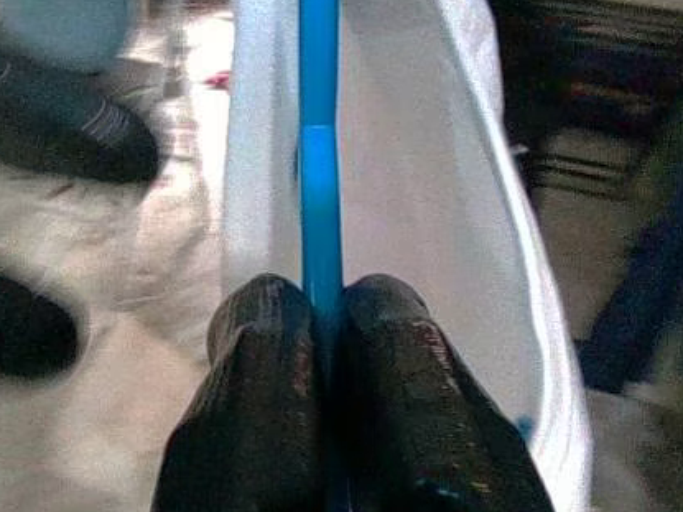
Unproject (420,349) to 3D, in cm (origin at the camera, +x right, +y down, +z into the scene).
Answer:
(0.9, 1.0, 7.5)

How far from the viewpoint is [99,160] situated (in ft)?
0.453

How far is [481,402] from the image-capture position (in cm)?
6.9

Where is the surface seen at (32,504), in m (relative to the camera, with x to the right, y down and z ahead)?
(-0.417, 0.335, 0.851)

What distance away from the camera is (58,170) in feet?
0.461

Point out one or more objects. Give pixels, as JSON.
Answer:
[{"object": "blue hanger", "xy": [318, 107]}]

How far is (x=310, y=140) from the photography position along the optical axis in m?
0.102

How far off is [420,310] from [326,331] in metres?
0.012

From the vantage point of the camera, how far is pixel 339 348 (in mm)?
84

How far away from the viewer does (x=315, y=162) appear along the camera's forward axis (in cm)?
10.0

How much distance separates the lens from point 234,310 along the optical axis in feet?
0.284

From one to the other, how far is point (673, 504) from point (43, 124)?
1073 millimetres

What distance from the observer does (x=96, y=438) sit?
95.0 centimetres
